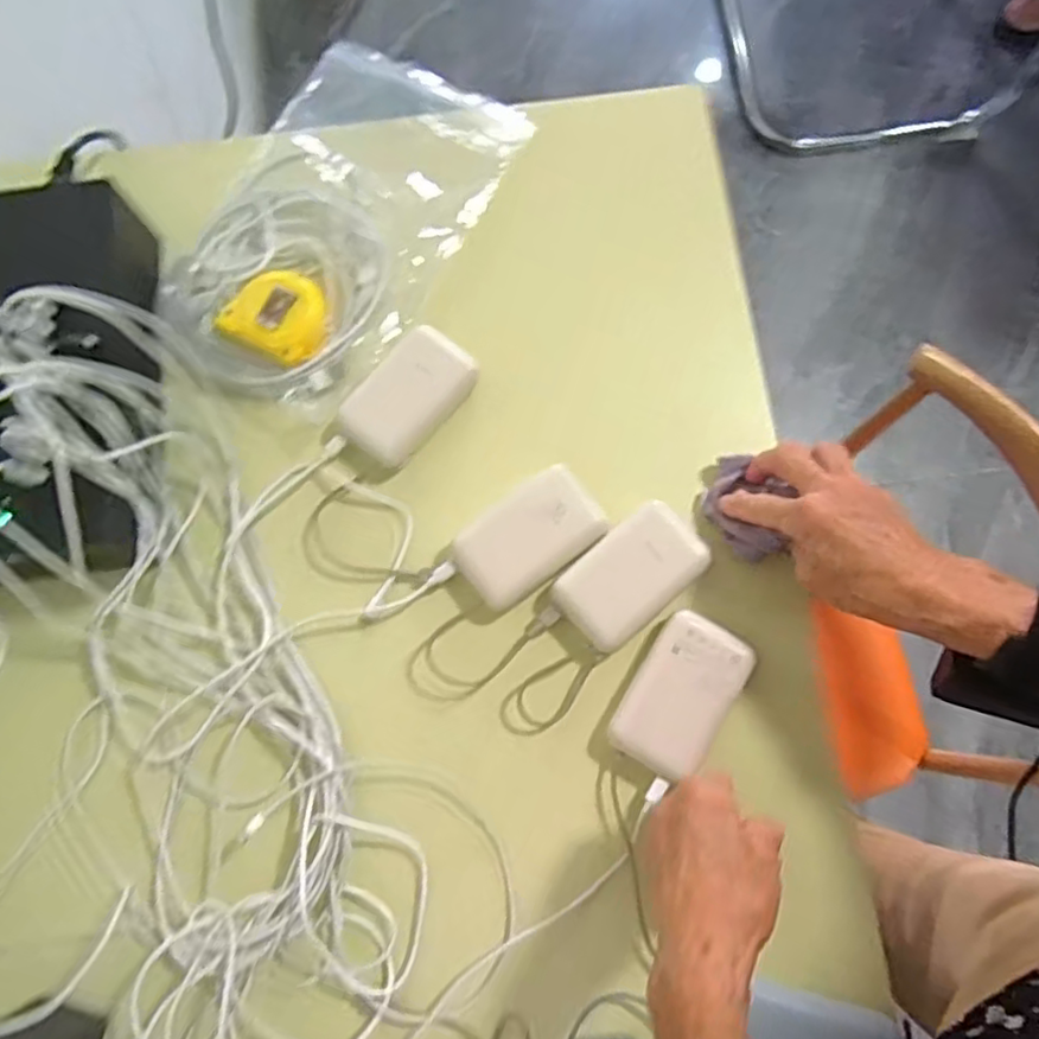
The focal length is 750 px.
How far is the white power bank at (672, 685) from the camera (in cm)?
50.4
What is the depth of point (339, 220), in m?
0.582
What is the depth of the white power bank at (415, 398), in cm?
56.1
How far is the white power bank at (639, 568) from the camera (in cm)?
52.2
